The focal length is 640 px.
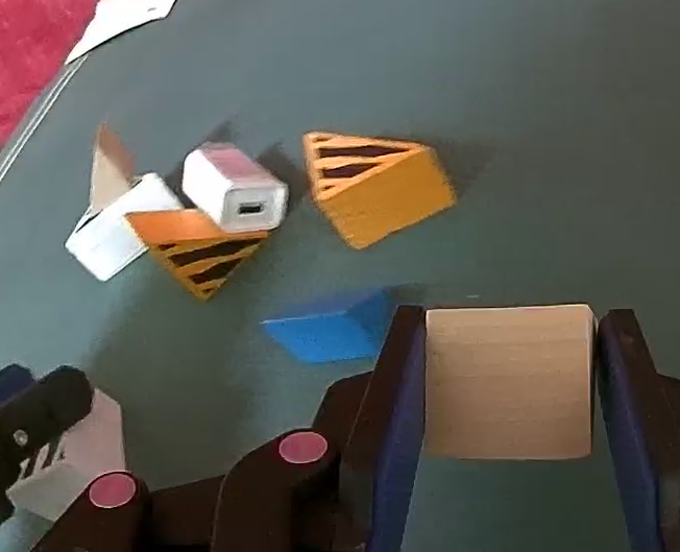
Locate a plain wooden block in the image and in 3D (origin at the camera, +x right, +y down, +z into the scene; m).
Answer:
(510, 381), at (0.030, 0.019, 0.112)

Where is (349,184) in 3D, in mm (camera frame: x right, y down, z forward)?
(3, -31, 217)

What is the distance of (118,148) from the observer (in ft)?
0.96

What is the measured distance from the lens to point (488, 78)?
0.869 ft

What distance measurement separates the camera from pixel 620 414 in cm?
9.4

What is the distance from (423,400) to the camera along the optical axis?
0.11 m

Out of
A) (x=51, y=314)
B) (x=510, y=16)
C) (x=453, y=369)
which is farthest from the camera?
(x=51, y=314)

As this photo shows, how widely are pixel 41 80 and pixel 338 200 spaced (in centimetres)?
75.8

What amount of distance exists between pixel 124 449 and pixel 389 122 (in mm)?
180

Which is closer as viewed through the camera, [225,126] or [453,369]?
[453,369]

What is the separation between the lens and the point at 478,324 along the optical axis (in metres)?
0.11

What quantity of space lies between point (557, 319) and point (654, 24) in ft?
0.64

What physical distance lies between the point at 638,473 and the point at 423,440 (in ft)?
0.15

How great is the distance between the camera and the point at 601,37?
0.25 meters

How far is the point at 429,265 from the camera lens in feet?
0.72

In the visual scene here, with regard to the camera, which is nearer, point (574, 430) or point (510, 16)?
point (574, 430)

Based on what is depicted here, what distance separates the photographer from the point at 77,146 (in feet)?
1.46

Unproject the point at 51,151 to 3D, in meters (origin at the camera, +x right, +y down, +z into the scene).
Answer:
(-0.234, -0.085, 0.470)
